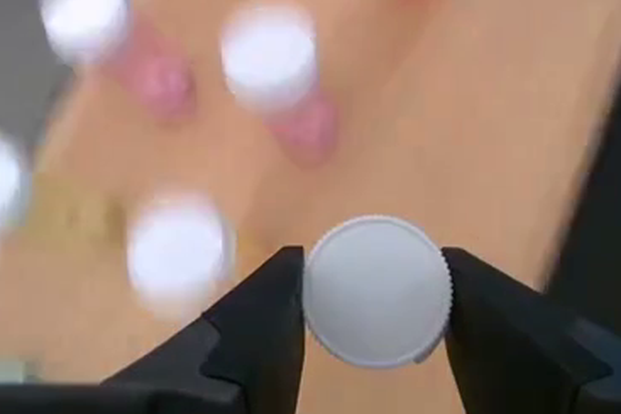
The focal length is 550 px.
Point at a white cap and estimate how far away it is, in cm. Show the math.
Position in the image: (378, 277)
Opposite edges: (377, 217), (377, 367)
Apparent size = 367 - 217 = 150 px
True size: about 2.7 cm
Distance = focal length * true size / apparent size = 550 * 2.7 / 150 = 9.9 cm
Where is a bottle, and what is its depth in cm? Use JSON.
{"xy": [269, 36], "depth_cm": 14.6}
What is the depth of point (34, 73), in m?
1.30
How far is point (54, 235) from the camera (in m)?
0.21
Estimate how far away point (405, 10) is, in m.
0.21
